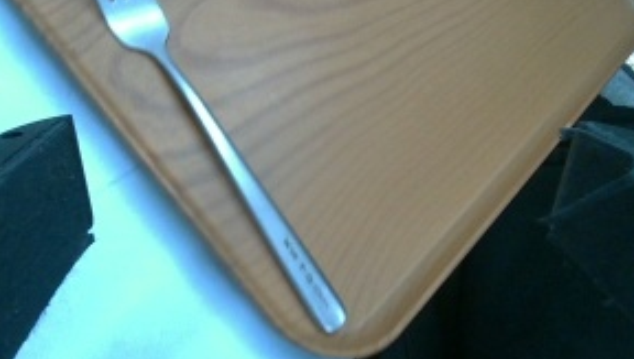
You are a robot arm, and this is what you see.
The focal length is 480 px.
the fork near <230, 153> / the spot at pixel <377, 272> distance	76 mm.
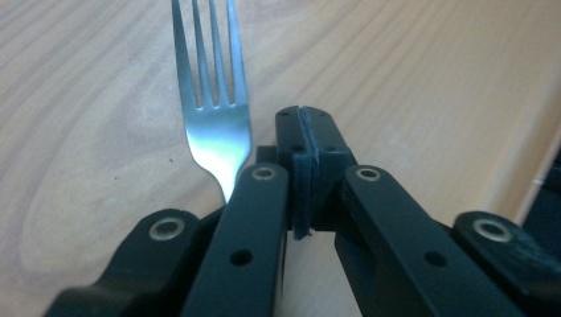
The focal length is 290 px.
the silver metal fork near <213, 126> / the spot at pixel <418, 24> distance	106 mm.
